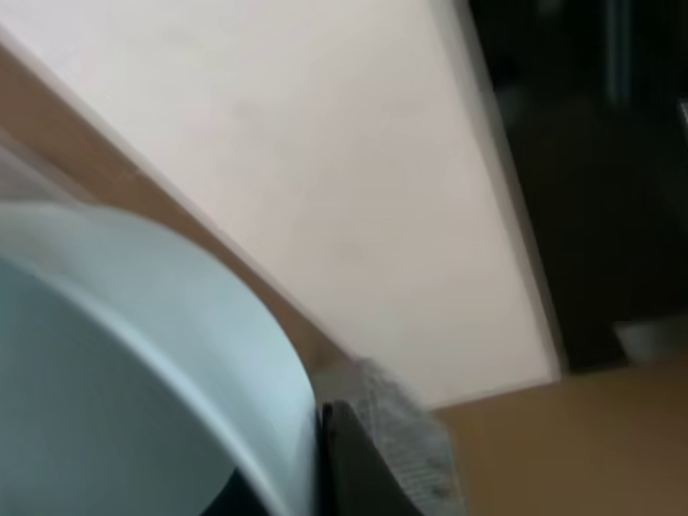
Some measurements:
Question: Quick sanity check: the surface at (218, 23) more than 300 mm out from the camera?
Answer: Yes

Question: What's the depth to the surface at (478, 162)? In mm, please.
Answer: 588

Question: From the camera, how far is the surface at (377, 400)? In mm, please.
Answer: 719

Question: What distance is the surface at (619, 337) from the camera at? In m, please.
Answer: 1.122

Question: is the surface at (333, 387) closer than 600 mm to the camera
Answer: No

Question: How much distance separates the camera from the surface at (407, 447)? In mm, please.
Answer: 802

